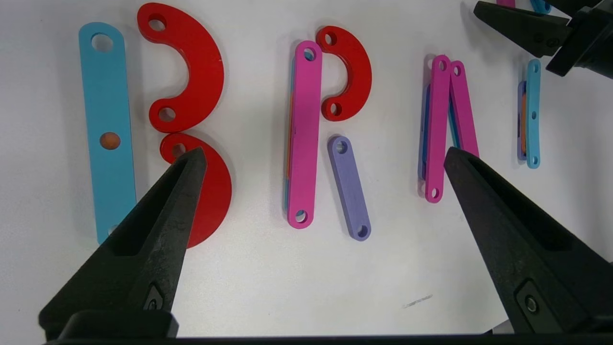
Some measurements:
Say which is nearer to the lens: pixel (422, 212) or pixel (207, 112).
pixel (207, 112)

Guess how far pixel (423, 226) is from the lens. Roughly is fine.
29 cm

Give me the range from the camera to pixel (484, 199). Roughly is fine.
9 cm

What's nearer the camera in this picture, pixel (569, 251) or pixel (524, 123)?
pixel (569, 251)

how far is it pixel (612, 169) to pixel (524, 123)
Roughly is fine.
25 cm

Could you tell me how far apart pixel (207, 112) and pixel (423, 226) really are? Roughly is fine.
22 cm

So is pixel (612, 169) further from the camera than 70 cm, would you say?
no

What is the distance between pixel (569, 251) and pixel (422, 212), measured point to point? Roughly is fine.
22 cm

